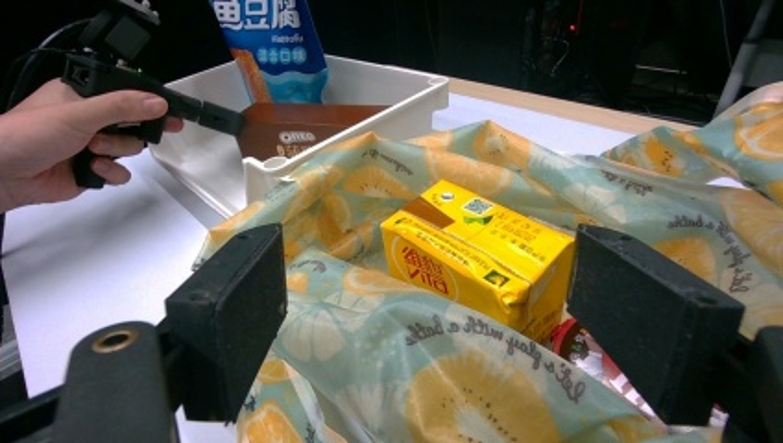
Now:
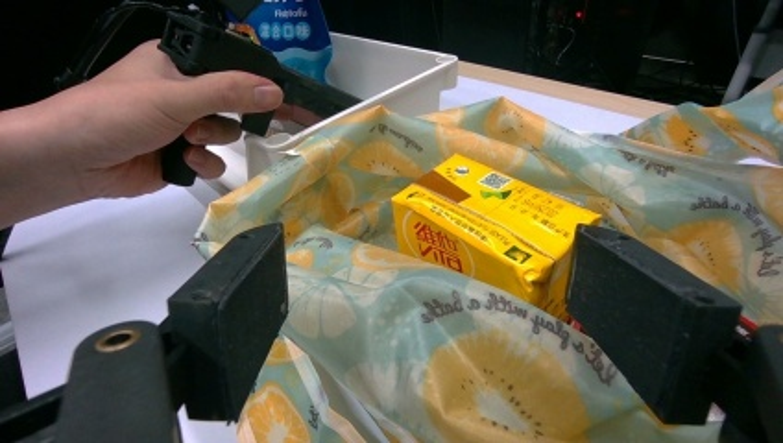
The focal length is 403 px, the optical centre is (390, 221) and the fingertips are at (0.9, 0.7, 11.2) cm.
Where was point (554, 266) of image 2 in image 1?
[532, 288]
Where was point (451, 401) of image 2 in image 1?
[431, 419]
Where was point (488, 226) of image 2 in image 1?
[469, 251]
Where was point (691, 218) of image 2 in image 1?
[669, 236]
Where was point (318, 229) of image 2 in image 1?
[313, 252]
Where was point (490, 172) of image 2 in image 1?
[473, 198]
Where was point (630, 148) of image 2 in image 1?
[610, 168]
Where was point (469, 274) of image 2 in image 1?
[454, 296]
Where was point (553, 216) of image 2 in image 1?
[530, 241]
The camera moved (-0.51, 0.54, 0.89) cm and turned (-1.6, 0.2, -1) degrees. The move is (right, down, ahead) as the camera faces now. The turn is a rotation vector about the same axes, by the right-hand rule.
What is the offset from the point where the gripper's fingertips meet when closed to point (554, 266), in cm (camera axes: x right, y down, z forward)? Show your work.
Match in image 1: (532, 288)
Lens distortion: small
With the camera's turn undone = (532, 288) rotated by (1.6, -0.2, 1) degrees = (529, 279)
Shift in x = 529 - 554 = -25 px
Pixels from centre = 529 - 390 = 139 px
Depth = (focal length × move right - pixels from centre × move ahead) / shift = (403 × (-0.51) - 139 × 0.89) / (-25) = (-205.53 - 123.71) / (-25) = -329.24 / (-25) = 13.2 cm
Right of the camera = (x - centre x) × depth / focal length = (554 - 390) × 13.2 / 403 = 5.4 cm
Down from the camera = (y - centre y) × depth / focal length = (266 - 221) × 13.2 / 403 = 1.5 cm
From the fingertips = (right, down, depth) - fingertips = (5.4, 1.5, 13.2) - (0.9, 0.7, 11.2) = (4.5, 0.8, 2.0) cm
Would closing now pinch that exact spot? no
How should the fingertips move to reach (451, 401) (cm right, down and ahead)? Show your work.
Match in image 1: (431, 419)
Lens distortion: small
With the camera's turn undone = (431, 419) rotated by (1.6, -0.2, 1) degrees = (426, 406)
Shift in x = 426 - 451 = -25 px
Pixels from centre = 426 - 390 = 36 px
Depth = (focal length × move right - pixels from centre × move ahead) / shift = (403 × (-0.51) - 36 × 0.89) / (-25) = (-205.53 - 32.04) / (-25) = -237.57 / (-25) = 9.5 cm
Right of the camera = (x - centre x) × depth / focal length = (451 - 390) × 9.5 / 403 = 1.4 cm
Down from the camera = (y - centre y) × depth / focal length = (401 - 221) × 9.5 / 403 = 4.2 cm
From the fingertips = (right, down, depth) - fingertips = (1.4, 4.2, 9.5) - (0.9, 0.7, 11.2) = (0.5, 3.5, -1.7) cm
Would closing now pinch that exact spot? no
